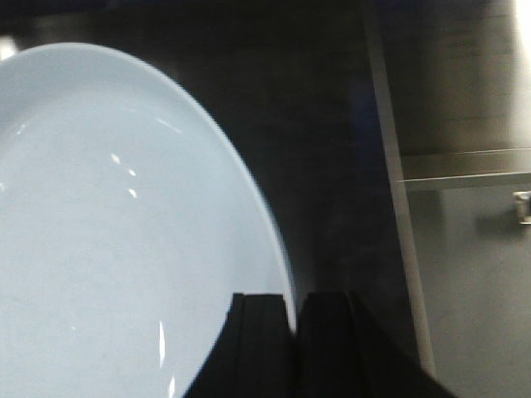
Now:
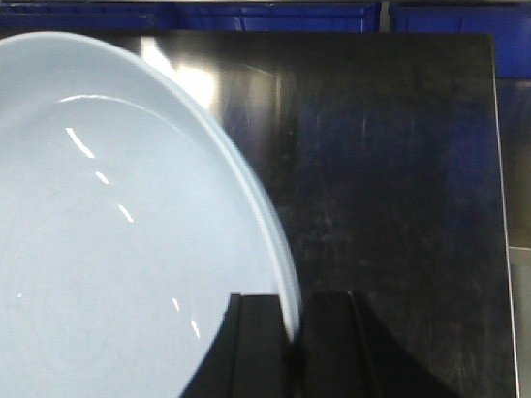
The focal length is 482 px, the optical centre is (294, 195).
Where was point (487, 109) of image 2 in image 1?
[375, 143]
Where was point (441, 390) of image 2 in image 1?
on the gripper
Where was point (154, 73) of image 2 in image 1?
moved
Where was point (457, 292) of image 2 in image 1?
out of view
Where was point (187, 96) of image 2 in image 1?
moved
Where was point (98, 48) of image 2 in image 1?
moved
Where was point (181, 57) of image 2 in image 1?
out of view
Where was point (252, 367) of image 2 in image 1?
on the gripper
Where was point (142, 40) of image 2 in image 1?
out of view
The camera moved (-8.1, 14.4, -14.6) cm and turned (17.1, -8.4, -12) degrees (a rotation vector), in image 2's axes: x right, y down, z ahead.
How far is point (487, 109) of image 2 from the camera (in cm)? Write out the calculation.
Same point in image 1: (375, 143)
Lens distortion: small
With the camera's turn undone = (375, 143) rotated by (-17.1, 8.4, 12) degrees = (446, 315)
Shift in y = 315 - 109 = 206 px
Pixels from centre = 315 - 195 = 120 px
Depth = (focal length * move down - pixels from centre * move ahead) / shift = (482 * 14.4 - 120 * (-14.6)) / 206 = (6940.8 - (-1752)) / 206 = 8692.8 / 206 = 42.2 cm
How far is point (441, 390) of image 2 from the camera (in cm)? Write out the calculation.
Same point in image 1: it moves with the camera, so can't triangulate
Depth by eye ~ 7.9 cm
